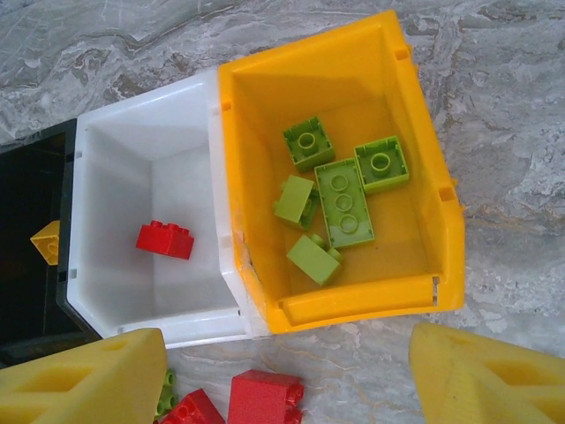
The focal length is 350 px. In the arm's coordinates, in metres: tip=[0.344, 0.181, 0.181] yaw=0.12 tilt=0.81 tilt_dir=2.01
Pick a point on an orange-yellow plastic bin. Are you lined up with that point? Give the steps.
Orange-yellow plastic bin: at (424, 177)
Going straight down, the gripper lands at: (360, 330)
Gap right in the picture ≈ 0.049 m
Gap up in the picture ≈ 0.082 m
Picture right, in the arm's axes = (cos(yaw), sin(yaw)) = (cos(0.12), sin(0.12)) = (0.993, 0.120)
Picture up, in the arm's axes = (-sin(yaw), cos(yaw)) = (-0.120, 0.993)
Move = gap right * picture right + gap up * picture up = 0.049 * (0.993, 0.120) + 0.082 * (-0.120, 0.993) = (0.039, 0.087) m
New position = tip + move = (0.344, 0.181) + (0.039, 0.087) = (0.383, 0.268) m
Distance to move = sqrt(0.039^2 + 0.087^2) = 0.095 m
Lined up (within 0.02 m)? 0.095 >= 0.02, so no
